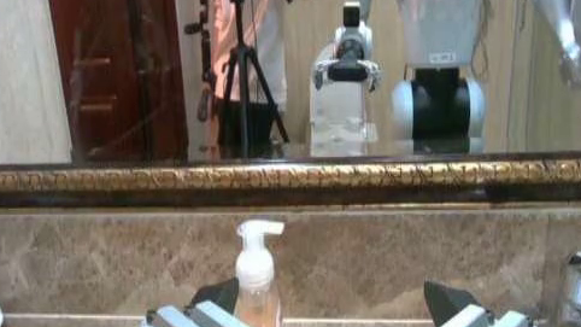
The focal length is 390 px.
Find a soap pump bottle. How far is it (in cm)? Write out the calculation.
Pixel: (257, 308)
Edges: (236, 275), (273, 276)
Apparent size = √((273 − 236)² + (276 − 275)²) = 37 px
True size ≈ 3.8 cm
Distance = focal length × true size / apparent size = 390 × 3.8 / 37 = 40.1 cm
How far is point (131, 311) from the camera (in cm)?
54.0
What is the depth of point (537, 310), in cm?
47.8
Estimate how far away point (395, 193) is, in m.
0.47
